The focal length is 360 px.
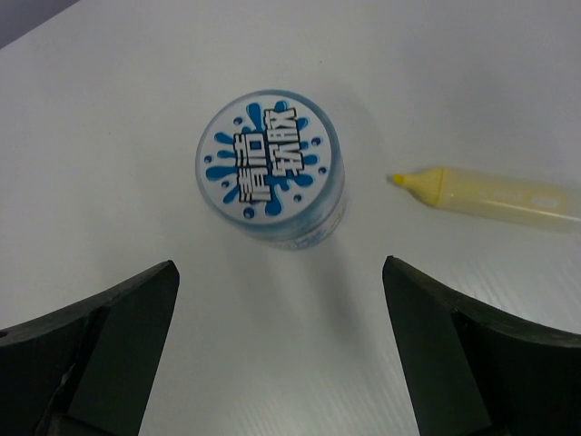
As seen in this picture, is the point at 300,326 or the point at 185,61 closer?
the point at 300,326

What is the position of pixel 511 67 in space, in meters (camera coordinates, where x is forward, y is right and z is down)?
(0.211, 0.130, -0.091)

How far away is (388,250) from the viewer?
0.667 ft

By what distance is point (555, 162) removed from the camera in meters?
0.20

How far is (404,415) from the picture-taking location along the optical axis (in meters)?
0.19

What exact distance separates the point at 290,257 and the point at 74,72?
0.22 metres

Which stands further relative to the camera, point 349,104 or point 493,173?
point 349,104

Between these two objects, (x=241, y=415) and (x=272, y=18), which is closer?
(x=241, y=415)

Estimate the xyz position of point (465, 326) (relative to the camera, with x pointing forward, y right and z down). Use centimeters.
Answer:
(8.0, 3.9, 2.4)

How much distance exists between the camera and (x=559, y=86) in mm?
204

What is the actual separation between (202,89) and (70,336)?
0.20 meters

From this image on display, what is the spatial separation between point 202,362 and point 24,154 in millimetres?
202

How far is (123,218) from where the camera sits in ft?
0.78

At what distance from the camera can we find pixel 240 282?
0.706 feet

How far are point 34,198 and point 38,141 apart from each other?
44 mm

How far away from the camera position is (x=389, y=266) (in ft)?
0.47

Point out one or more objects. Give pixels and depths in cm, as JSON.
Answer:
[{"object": "pale yellow marker", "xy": [495, 195], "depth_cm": 18.9}, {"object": "small round blue-and-white plastic pot", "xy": [270, 168], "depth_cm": 14.9}]

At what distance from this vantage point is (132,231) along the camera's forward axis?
0.23m
